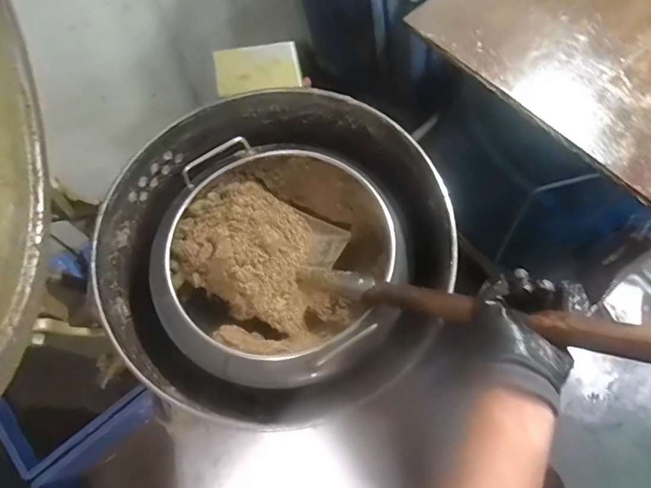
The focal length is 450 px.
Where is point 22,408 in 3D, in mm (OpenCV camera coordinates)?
(-926, 502, 1381)

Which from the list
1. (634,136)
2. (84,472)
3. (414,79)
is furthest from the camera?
(84,472)

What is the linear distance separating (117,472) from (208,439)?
34.14 inches

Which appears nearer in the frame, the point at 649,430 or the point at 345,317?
the point at 345,317

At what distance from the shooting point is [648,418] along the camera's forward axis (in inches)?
49.02

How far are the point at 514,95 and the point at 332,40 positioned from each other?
0.64 meters

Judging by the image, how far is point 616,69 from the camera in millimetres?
679

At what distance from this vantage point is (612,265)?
0.81m

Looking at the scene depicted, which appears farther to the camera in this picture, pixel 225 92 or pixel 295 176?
pixel 295 176

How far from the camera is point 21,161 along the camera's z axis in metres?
0.50

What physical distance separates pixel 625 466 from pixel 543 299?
1.11 metres

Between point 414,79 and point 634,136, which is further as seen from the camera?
point 414,79

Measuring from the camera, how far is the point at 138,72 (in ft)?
3.70

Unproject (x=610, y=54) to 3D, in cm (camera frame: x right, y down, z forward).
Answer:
(44.1, -29.3, 70.0)

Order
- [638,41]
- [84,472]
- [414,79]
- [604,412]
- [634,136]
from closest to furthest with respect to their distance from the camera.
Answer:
[634,136] < [638,41] < [414,79] < [84,472] < [604,412]

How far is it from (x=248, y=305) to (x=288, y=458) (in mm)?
209

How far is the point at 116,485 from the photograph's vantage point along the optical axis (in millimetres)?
1197

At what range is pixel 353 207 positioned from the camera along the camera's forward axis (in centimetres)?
76.5

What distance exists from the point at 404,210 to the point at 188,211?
0.36 metres

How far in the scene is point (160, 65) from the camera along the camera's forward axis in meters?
1.15

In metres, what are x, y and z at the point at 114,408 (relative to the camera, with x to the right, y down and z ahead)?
(-0.550, 0.428, 1.177)

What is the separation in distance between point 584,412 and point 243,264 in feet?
3.71

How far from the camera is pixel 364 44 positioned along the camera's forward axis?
107.2 centimetres
